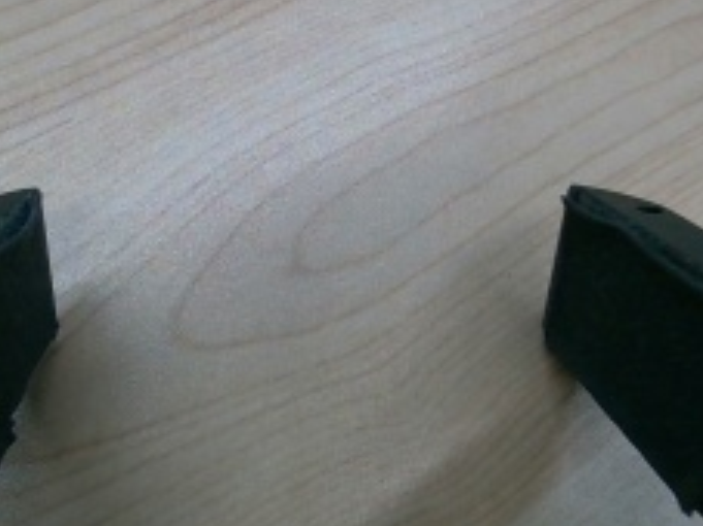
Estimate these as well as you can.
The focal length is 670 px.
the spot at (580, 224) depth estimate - 9.0 cm
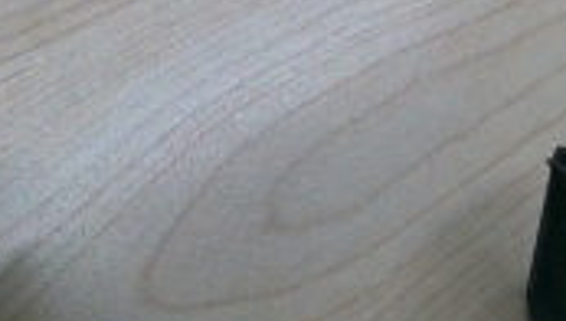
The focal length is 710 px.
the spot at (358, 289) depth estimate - 10.3 cm
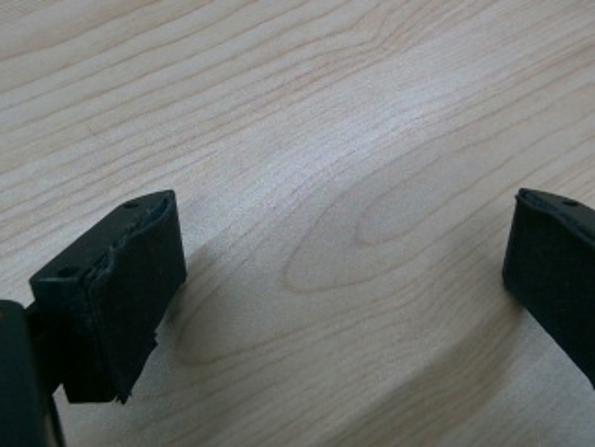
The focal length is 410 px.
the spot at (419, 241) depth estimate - 10.3 cm
